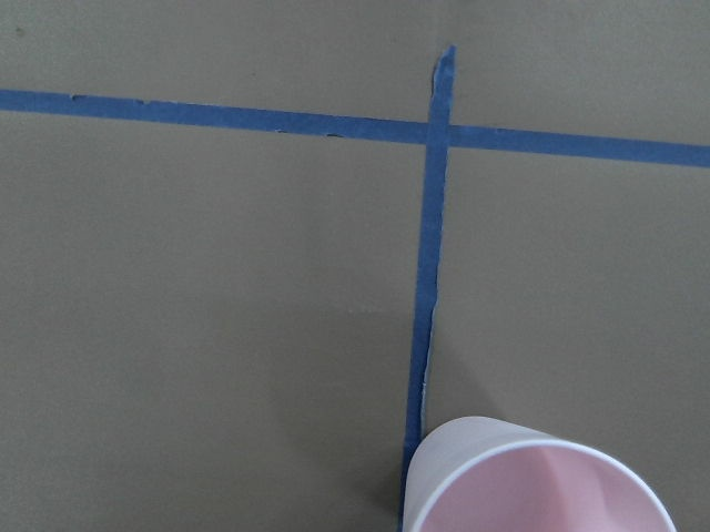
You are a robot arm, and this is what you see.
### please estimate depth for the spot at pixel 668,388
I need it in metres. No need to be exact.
0.22

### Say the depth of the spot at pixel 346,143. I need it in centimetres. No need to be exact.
23

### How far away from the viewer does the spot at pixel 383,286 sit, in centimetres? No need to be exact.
23

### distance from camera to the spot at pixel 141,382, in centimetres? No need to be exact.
22

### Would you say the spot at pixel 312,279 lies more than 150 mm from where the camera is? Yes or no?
Yes

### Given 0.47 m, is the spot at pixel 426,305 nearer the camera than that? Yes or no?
Yes

